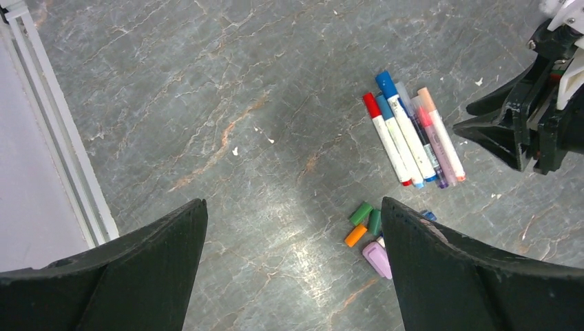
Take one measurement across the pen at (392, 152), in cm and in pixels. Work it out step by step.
Actual size ≈ 12.1 cm
Edges: (366, 94), (407, 185)
Size in the image = √((407 − 366)² + (185 − 94)²) = 100 px
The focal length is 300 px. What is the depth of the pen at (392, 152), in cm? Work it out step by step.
Depth = focal length × actual size / size in the image = 300 × 12.1 / 100 = 36.3 cm
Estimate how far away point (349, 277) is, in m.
0.375
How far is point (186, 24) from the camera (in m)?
0.375
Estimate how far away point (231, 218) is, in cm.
37.9
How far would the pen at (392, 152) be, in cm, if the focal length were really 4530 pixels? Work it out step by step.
Depth = focal length × actual size / size in the image = 4530 × 12.1 / 100 = 548.1 cm
